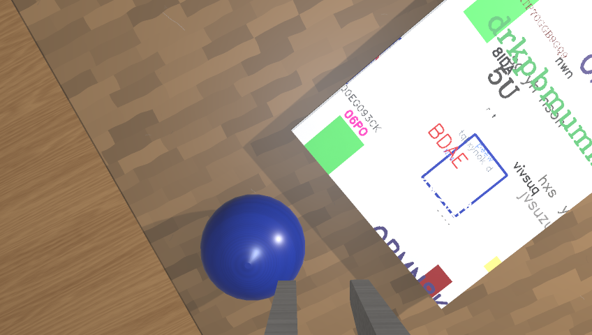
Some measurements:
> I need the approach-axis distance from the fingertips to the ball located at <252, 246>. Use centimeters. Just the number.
8.7
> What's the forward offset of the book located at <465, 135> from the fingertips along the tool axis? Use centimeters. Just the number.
13.5
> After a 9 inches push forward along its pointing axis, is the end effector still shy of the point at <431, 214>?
No.
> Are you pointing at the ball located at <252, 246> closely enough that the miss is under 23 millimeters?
No.
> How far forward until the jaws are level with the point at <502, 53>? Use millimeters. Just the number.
136
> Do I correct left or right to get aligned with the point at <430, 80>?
right
